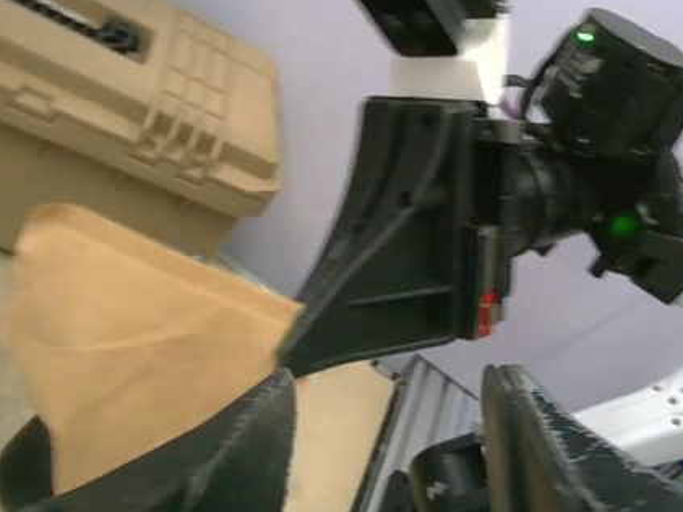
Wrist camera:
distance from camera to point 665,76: 288 mm.
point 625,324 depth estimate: 792 mm.
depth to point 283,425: 130 mm.
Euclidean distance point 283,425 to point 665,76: 245 mm.
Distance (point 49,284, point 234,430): 156 mm.
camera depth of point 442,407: 837 mm.
